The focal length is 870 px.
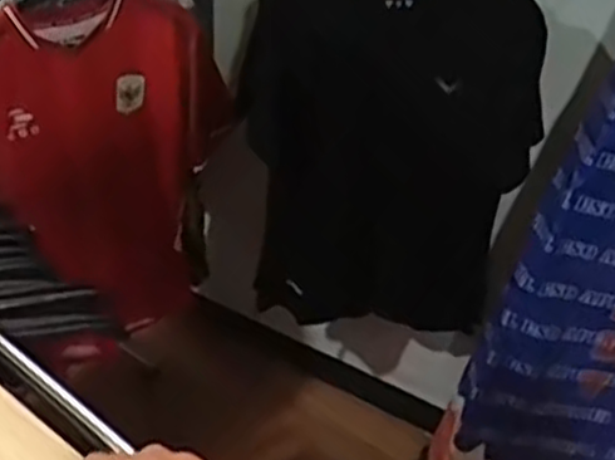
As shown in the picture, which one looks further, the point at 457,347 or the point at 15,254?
the point at 457,347

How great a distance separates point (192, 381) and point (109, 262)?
0.498 meters

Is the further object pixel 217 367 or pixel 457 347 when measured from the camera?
pixel 217 367

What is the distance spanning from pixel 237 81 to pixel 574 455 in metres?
0.844

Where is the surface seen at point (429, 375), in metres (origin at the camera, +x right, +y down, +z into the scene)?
(0.254, 0.301, 1.812)

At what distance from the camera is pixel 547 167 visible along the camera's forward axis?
1446 mm

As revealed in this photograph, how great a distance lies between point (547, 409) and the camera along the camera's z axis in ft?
4.657

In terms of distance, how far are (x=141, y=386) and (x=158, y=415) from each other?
74mm

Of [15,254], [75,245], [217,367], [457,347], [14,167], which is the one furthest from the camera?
[217,367]

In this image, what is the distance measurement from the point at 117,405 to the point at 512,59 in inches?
44.94

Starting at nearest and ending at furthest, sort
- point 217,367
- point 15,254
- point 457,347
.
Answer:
point 15,254 < point 457,347 < point 217,367

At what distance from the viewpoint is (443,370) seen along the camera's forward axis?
5.882 ft

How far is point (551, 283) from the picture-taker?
4.270 feet

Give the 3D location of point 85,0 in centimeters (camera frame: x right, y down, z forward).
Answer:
(-32.3, -33.4, 127.8)

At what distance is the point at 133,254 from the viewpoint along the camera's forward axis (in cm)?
154.9

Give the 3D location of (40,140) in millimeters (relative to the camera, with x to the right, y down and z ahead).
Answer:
(-403, -135, 1326)

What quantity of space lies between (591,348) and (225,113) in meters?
0.712

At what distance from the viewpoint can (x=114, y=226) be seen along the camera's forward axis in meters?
1.482

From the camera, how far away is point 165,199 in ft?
5.073

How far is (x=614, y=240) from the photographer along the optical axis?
1263 millimetres

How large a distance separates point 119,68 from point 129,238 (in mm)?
306

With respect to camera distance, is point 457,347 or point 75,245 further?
point 457,347

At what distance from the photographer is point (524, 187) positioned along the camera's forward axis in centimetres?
149.0
